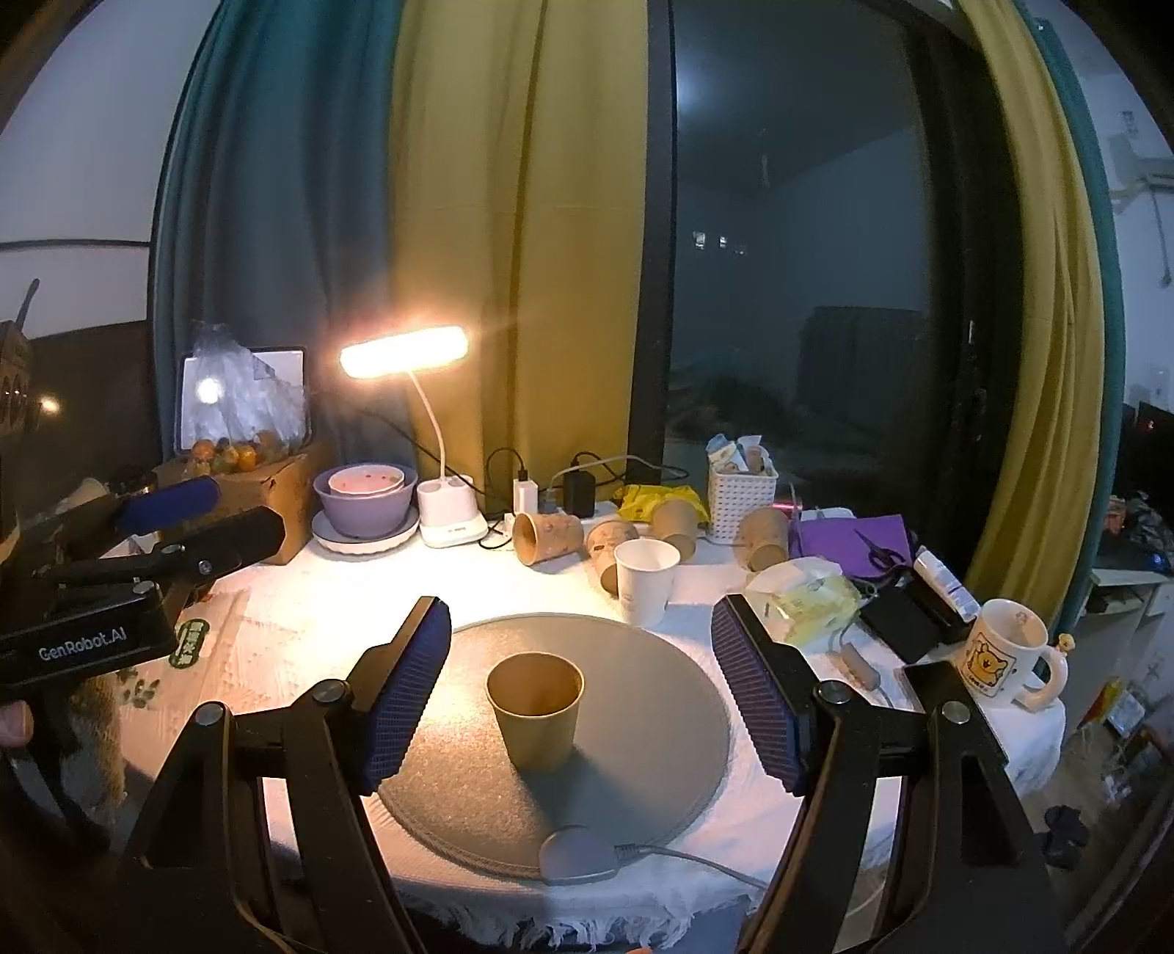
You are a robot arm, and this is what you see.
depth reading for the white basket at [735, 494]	642 millimeters.
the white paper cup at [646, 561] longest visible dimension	100 millimeters.
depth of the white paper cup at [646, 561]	494 millimeters.
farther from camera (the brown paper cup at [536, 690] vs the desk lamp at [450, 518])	The desk lamp.
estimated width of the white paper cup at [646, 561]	59 millimeters.
